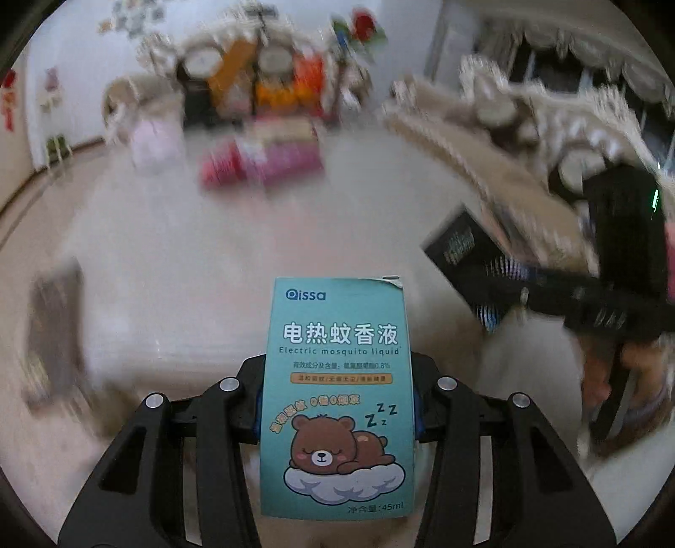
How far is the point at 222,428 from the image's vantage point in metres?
0.055

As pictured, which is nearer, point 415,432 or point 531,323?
point 415,432

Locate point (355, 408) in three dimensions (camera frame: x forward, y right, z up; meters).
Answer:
(0.069, 0.005, -0.040)

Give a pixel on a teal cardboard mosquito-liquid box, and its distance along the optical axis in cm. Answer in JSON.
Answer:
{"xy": [336, 396], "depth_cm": 7.1}

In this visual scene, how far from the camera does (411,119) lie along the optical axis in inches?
45.66

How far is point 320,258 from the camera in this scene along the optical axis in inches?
9.62

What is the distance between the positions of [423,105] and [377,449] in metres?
1.655

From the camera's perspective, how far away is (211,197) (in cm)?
29.1

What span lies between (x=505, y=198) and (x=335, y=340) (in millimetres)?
945

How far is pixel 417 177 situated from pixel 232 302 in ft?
1.302

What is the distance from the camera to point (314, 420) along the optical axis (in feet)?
0.218

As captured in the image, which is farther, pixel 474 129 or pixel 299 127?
pixel 474 129

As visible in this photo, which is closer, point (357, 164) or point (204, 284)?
point (204, 284)

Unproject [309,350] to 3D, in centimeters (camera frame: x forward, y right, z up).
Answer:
(8.0, -0.9, -2.5)

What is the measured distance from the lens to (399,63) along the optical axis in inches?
83.42

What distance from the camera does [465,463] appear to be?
1.64 inches

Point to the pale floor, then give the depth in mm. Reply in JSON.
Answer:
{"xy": [190, 261], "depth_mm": 213}

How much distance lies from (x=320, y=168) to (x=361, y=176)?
0.221 ft

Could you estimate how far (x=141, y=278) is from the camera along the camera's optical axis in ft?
0.615
